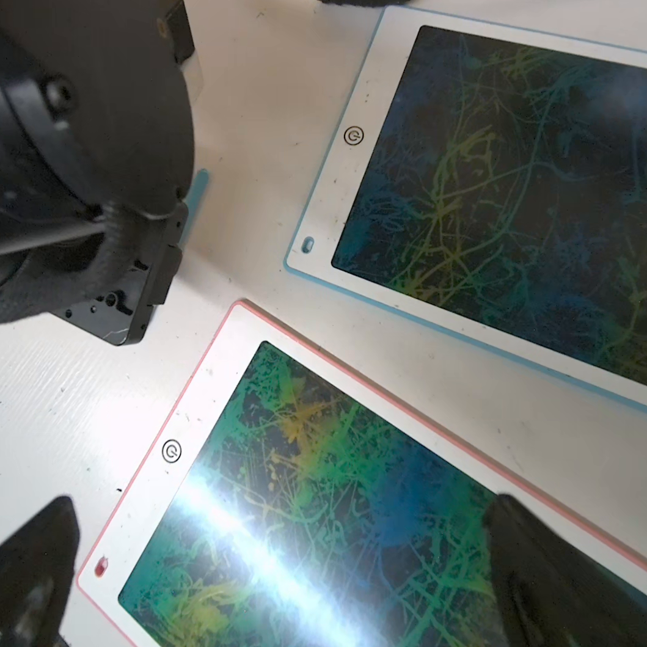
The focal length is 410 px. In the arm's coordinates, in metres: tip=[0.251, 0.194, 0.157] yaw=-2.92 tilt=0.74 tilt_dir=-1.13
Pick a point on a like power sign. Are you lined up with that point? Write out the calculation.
Like power sign: pixel (172, 453)
Where the gripper would land if lowered vertically: (320, 456)
Gap right in the picture ≈ -0.090 m
Gap up in the picture ≈ -0.001 m
Picture right, in the arm's axes = (cos(yaw), sin(yaw)) = (cos(-2.92), sin(-2.92)) = (-0.976, -0.220)
Picture up, in the arm's axes = (-sin(yaw), cos(yaw)) = (0.220, -0.976)
Move = gap right × picture right + gap up × picture up = -0.090 × (-0.976, -0.220) + (-0.001) × (0.220, -0.976) = (0.088, 0.021) m
New position = tip + move = (0.251, 0.194) + (0.088, 0.021) = (0.339, 0.215) m
Distance to move = √(0.088² + 0.021²) = 0.090 m
Lined up (within 0.02 m)? 0.090 ≥ 0.02, so no
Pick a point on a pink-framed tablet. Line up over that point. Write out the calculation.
Pink-framed tablet: pixel (314, 500)
Where the gripper would land if lowered vertically: (320, 456)
Gap right in the picture ≈ -0.004 m
Gap up in the picture ≈ -0.022 m
Picture right, in the arm's axes = (cos(yaw), sin(yaw)) = (cos(-2.92), sin(-2.92)) = (-0.976, -0.220)
Picture up, in the arm's axes = (-sin(yaw), cos(yaw)) = (0.220, -0.976)
Move = gap right × picture right + gap up × picture up = -0.004 × (-0.976, -0.220) + (-0.022) × (0.220, -0.976) = (-0.001, 0.022) m
New position = tip + move = (0.251, 0.194) + (-0.001, 0.022) = (0.250, 0.216) m
Distance to move = √((-0.001)² + 0.022²) = 0.022 m
Lined up before moving (within 0.02 m)? 0.022 ≥ 0.02, so no
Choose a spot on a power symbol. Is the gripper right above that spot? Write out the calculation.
Power symbol: pixel (352, 136)
Where the gripper would land if lowered vertically: (320, 456)
Gap right in the picture ≈ 0.024 m
Gap up in the picture ≈ 0.184 m
Picture right, in the arm's axes = (cos(yaw), sin(yaw)) = (cos(-2.92), sin(-2.92)) = (-0.976, -0.220)
Picture up, in the arm's axes = (-sin(yaw), cos(yaw)) = (0.220, -0.976)
Move = gap right × picture right + gap up × picture up = 0.024 × (-0.976, -0.220) + 0.184 × (0.220, -0.976) = (0.017, -0.185) m
New position = tip + move = (0.251, 0.194) + (0.017, -0.185) = (0.268, 0.009) m
Distance to move = √(0.017² + (-0.185)²) = 0.186 m
Lined up (within 0.02 m)? 0.186 ≥ 0.02, so no
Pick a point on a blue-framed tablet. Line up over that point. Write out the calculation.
Blue-framed tablet: pixel (569, 235)
Where the gripper would land if lowered vertically: (320, 456)
Gap right in the picture ≈ 0.140 m
Gap up in the picture ≈ 0.113 m
Picture right, in the arm's axes = (cos(yaw), sin(yaw)) = (cos(-2.92), sin(-2.92)) = (-0.976, -0.220)
Picture up, in the arm's axes = (-sin(yaw), cos(yaw)) = (0.220, -0.976)
Move = gap right × picture right + gap up × picture up = 0.140 × (-0.976, -0.220) + 0.113 × (0.220, -0.976) = (-0.112, -0.141) m
New position = tip + move = (0.251, 0.194) + (-0.112, -0.141) = (0.139, 0.053) m
Distance to move = √((-0.112)² + (-0.141)²) = 0.180 m
Lined up before moving (within 0.02 m)? 0.180 ≥ 0.02, so no
